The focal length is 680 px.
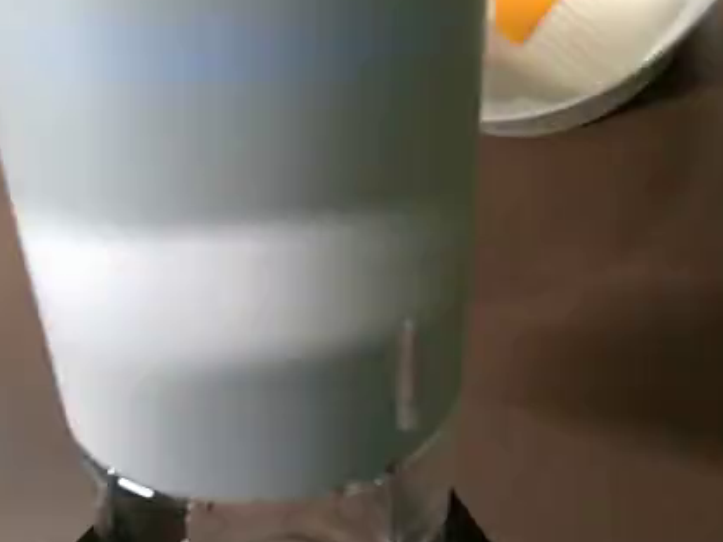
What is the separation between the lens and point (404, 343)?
85 mm

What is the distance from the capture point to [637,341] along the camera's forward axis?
0.205 metres

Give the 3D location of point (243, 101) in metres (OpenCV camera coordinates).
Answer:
(-0.011, -0.016, 0.064)

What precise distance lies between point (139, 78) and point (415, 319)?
0.043 m

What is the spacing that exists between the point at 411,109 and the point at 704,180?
0.165 meters

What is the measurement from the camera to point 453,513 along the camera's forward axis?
0.129 metres

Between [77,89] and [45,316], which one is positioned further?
[45,316]

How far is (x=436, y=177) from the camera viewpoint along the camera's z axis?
0.261ft

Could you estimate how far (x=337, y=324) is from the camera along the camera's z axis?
0.258ft

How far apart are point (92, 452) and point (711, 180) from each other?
189mm

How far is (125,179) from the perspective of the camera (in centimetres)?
6.8

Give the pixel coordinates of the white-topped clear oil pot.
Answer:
(243, 208)

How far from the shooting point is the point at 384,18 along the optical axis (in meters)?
0.066

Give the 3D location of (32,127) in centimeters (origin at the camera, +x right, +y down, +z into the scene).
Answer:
(-3.5, -1.5, 7.0)

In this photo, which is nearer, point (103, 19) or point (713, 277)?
point (103, 19)

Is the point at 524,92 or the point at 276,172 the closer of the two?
the point at 276,172

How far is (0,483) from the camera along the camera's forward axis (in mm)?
292

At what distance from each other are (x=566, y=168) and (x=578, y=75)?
0.096 feet
